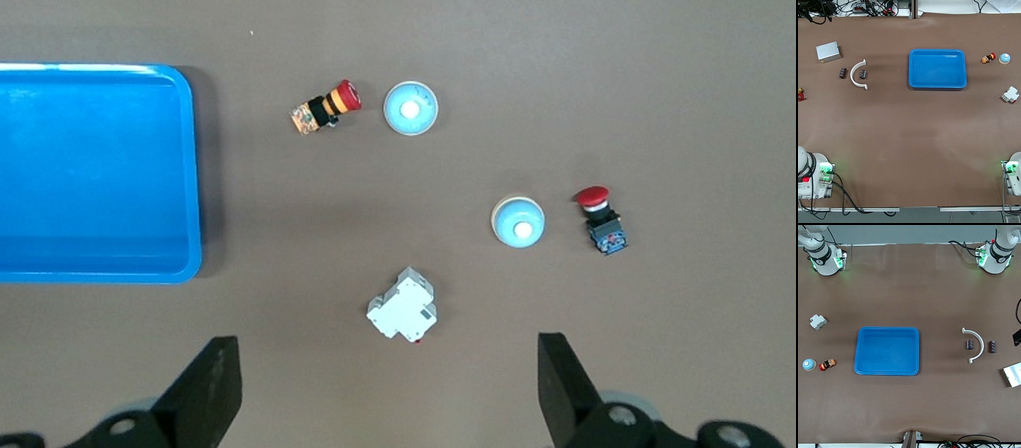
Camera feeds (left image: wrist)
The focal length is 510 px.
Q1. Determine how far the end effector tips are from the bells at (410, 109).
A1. 16.7 inches

